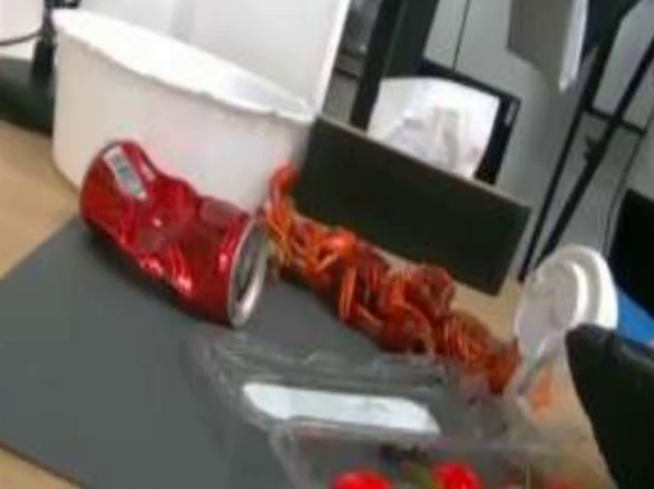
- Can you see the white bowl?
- Yes
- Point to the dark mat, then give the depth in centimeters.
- (99, 365), 35.4 cm
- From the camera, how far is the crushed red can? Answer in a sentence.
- The camera is separated from the crushed red can by 45.6 cm.
